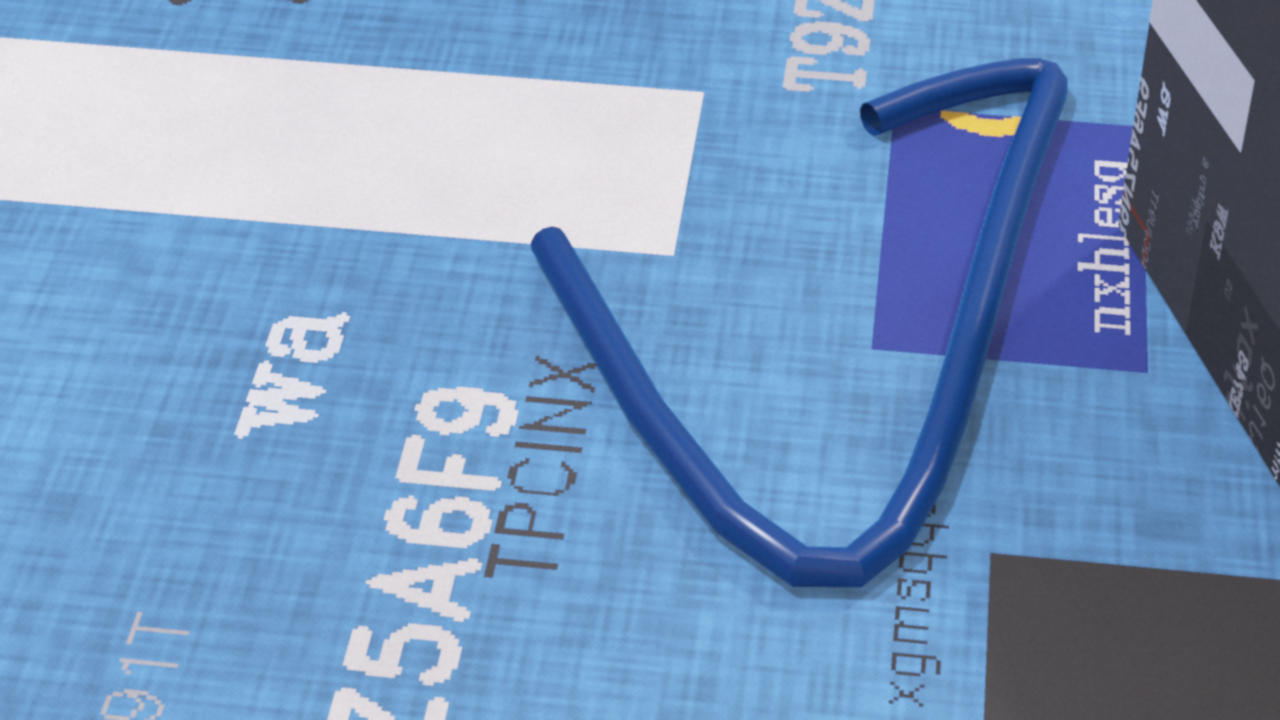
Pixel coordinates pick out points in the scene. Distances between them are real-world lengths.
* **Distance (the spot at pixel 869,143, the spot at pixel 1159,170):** 5.9 cm
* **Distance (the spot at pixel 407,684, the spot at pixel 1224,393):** 13.8 cm
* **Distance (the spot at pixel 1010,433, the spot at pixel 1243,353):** 3.7 cm
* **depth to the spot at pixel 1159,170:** 43.2 cm
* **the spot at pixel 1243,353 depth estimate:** 41.2 cm
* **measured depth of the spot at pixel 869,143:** 47.2 cm
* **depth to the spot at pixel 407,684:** 37.7 cm
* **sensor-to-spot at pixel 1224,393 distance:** 42.1 cm
